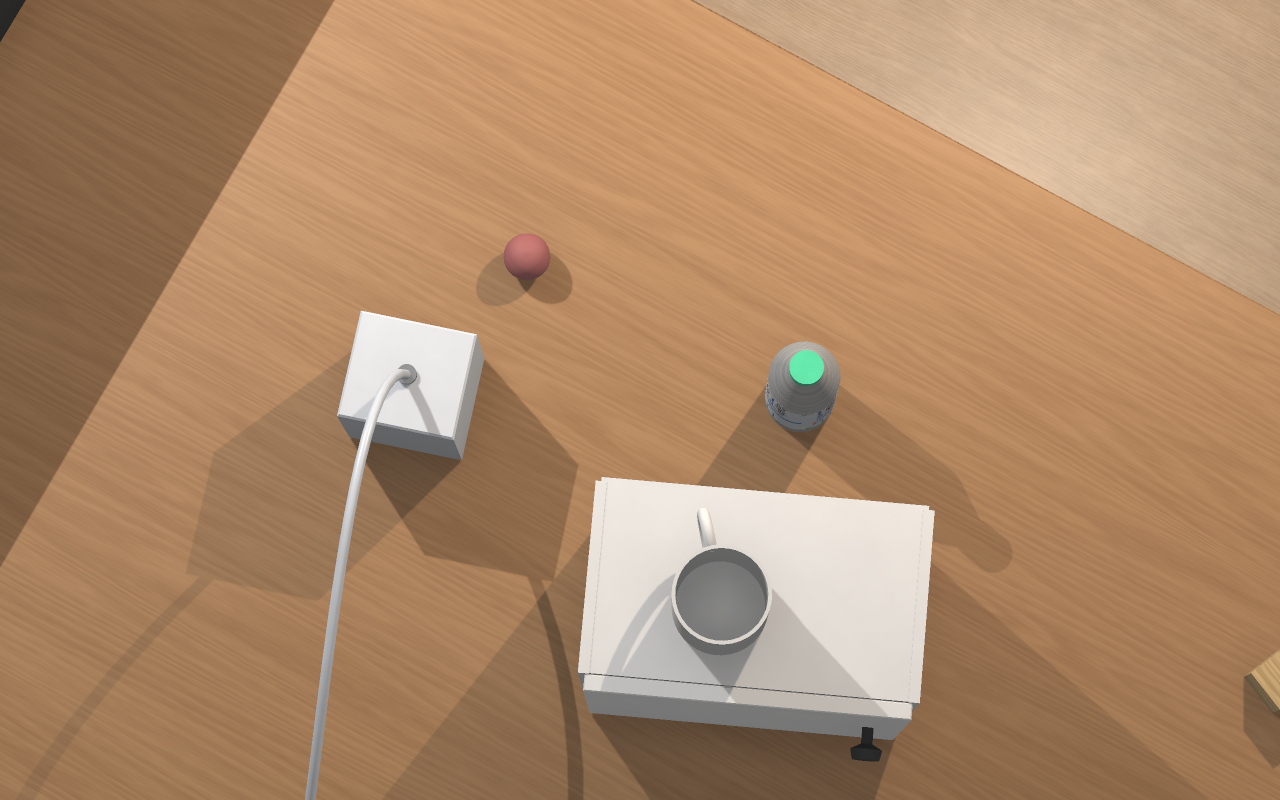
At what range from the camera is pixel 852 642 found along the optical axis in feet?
9.461

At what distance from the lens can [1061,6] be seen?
3923 mm

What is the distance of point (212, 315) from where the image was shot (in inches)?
125.53

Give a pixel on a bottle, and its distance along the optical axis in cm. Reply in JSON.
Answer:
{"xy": [802, 386], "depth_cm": 302.8}

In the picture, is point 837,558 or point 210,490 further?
point 210,490

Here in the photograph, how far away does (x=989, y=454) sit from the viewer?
3161 millimetres

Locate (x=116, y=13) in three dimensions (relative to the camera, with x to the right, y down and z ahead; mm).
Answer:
(-487, -360, 3236)

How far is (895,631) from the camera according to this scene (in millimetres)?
2885

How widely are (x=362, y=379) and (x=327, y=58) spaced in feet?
1.148

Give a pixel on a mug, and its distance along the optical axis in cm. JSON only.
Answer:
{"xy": [720, 595], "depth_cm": 288.7}

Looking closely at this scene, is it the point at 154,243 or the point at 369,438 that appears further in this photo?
the point at 154,243

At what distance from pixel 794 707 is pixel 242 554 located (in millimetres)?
573

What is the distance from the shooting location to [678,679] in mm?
2880

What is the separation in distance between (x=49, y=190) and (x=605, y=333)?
53.1 cm

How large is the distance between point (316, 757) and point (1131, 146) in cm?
139.7

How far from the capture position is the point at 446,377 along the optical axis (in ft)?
10.010

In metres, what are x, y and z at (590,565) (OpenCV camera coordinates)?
(-0.041, 0.138, 2.896)

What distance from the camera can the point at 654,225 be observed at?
125.93 inches
